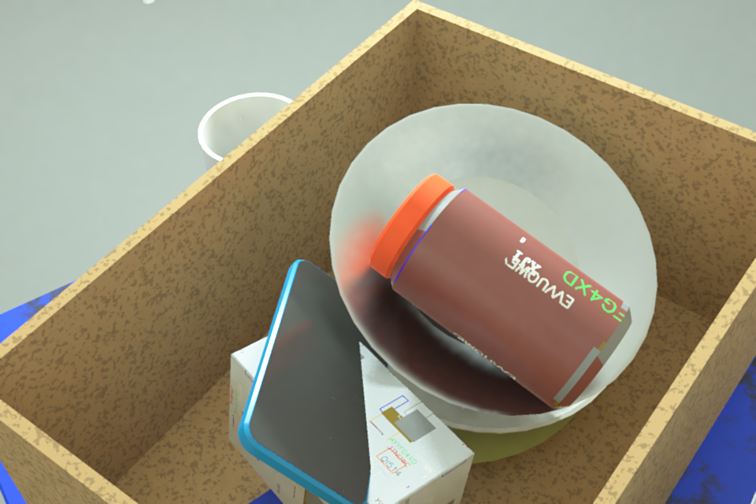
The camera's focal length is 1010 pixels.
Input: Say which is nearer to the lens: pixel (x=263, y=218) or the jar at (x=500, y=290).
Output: jar at (x=500, y=290)
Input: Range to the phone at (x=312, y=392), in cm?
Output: 51.9
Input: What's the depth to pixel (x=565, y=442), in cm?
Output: 66.2
